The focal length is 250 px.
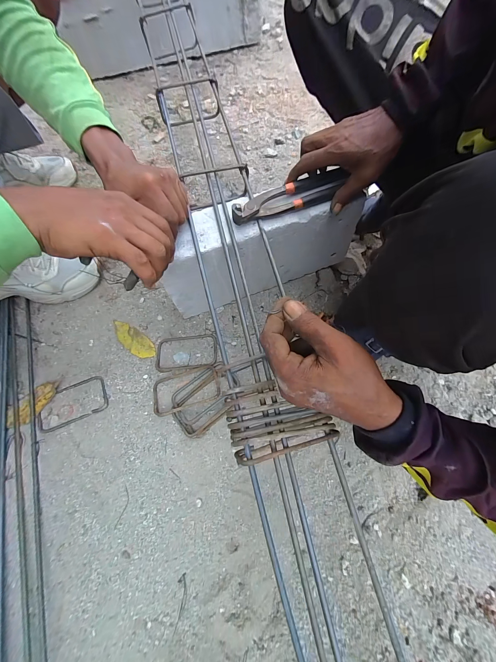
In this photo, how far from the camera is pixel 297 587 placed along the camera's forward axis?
383 millimetres

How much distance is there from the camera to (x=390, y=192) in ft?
1.951

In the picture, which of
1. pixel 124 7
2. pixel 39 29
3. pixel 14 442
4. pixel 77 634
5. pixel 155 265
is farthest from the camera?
pixel 124 7

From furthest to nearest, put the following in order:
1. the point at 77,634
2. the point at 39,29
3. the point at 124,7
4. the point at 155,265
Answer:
the point at 124,7 → the point at 77,634 → the point at 39,29 → the point at 155,265

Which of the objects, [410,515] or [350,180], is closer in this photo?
[350,180]

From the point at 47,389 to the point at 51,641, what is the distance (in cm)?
35.6

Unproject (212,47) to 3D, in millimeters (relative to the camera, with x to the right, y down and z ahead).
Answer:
(-115, -921, 823)

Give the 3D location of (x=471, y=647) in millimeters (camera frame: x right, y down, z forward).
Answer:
(314, 444, 356)

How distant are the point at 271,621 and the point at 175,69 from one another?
1.344m

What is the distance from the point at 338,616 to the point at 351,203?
2.040 feet

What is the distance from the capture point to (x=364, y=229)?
672 millimetres

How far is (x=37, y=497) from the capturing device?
40.7 centimetres

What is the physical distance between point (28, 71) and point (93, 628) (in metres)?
0.742

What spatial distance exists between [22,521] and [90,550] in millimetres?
120

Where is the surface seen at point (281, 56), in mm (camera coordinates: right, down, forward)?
(111, -903, 832)

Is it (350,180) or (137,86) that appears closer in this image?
(350,180)

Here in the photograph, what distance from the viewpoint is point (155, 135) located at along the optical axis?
725mm

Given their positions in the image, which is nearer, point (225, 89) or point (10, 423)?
point (10, 423)

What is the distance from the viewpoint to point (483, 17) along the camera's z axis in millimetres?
241

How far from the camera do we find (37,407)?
1.492ft

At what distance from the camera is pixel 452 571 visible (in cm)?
39.2

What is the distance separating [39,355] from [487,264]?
66.6 centimetres

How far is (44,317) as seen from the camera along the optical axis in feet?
1.773
